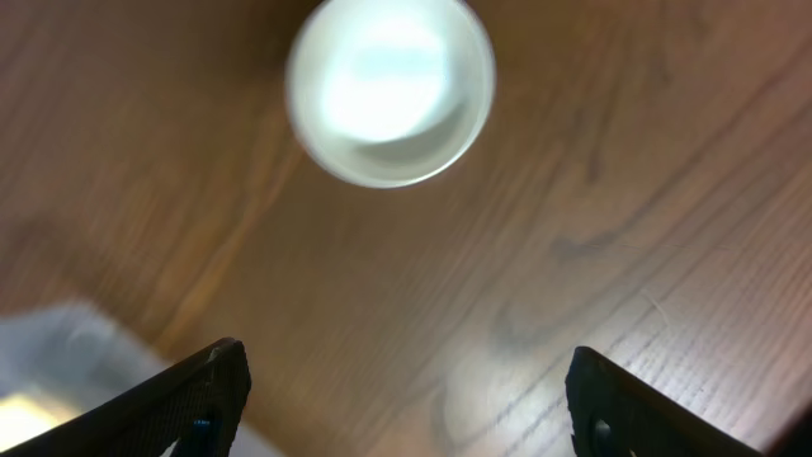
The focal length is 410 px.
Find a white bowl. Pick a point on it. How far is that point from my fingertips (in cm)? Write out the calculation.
Where the fingertips would meet: pixel (401, 378), depth: about 9.5 cm
White bowl: pixel (390, 83), depth: about 28.6 cm
Ahead = object depth - fingertip depth = 28.6 - 9.5 = 19.1 cm
Right of the fingertips: about -0.8 cm
Down from the fingertips: about -13.5 cm
Distance = sqrt(ahead^2 + right^2 + down^2) = sqrt(19.1^2 + (-0.8)^2 + (-13.5)^2) = 23.4 cm
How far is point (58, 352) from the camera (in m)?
0.342
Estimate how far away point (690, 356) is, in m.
0.277
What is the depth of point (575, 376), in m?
0.089
